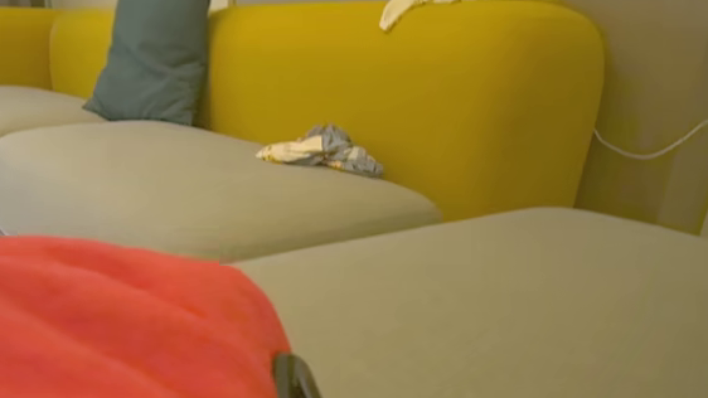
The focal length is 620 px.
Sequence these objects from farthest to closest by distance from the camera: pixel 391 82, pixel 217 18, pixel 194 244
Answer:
1. pixel 217 18
2. pixel 391 82
3. pixel 194 244

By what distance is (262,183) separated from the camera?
1.07 meters

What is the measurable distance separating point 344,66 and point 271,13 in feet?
1.13

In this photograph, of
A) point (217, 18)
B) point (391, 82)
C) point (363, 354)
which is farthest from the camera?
point (217, 18)

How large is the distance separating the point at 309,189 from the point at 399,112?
1.007 feet

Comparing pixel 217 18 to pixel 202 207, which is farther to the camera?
pixel 217 18

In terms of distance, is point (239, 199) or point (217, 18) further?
point (217, 18)

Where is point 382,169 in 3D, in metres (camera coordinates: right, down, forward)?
(0.054, -0.055, 1.293)

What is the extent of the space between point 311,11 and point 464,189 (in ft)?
1.95

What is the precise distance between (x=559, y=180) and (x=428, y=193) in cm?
24.3

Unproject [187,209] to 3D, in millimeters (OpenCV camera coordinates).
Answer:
(-249, 16, 924)

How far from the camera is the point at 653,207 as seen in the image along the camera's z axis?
4.089 ft

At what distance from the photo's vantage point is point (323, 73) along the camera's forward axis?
1.41 m

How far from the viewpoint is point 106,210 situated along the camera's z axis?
992 mm

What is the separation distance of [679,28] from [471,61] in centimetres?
35.2

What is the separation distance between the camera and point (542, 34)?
1.16 meters

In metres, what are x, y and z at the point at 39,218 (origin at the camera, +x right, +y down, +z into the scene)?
(-0.656, 0.038, 1.245)

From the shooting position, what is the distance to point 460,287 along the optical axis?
677 millimetres

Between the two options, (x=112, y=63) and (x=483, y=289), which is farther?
(x=112, y=63)

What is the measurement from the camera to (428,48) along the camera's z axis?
1.22m

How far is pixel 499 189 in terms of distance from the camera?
1179 millimetres

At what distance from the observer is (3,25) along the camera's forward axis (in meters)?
2.54

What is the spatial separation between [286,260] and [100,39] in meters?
1.82
